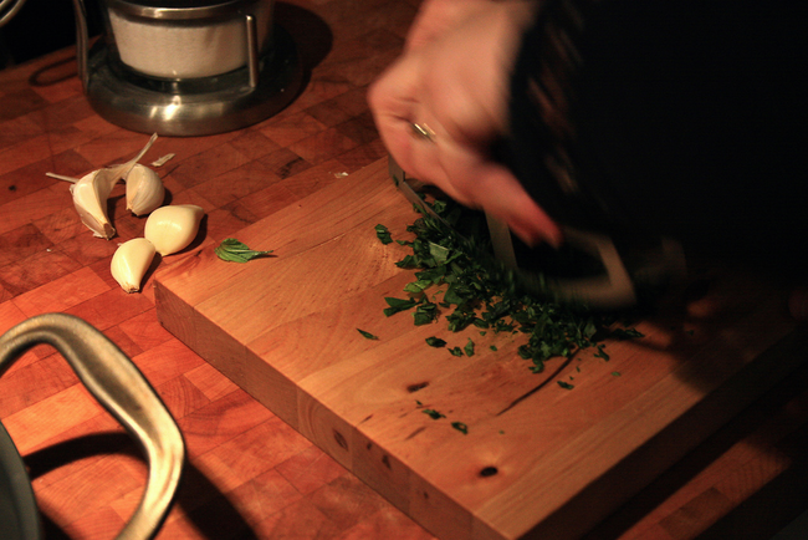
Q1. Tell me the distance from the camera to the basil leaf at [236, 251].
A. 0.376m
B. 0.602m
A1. B.

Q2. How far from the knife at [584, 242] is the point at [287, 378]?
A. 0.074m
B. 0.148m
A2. B.

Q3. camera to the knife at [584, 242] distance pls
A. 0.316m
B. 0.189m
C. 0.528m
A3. C.

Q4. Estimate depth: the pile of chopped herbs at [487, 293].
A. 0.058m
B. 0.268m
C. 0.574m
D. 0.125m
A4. C.

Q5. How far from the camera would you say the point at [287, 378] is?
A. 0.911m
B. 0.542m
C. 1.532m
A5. B.

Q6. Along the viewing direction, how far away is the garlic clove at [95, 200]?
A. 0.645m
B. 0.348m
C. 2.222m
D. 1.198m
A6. A.

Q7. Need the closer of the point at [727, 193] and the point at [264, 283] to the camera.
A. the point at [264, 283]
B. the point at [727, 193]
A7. B.

